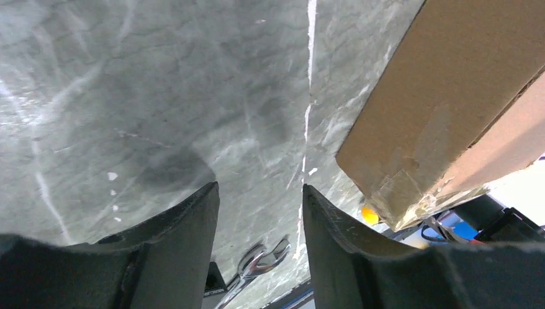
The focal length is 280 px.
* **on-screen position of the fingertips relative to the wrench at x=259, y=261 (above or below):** above
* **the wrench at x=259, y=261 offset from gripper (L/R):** 4 millimetres left
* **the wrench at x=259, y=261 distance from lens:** 245 millimetres
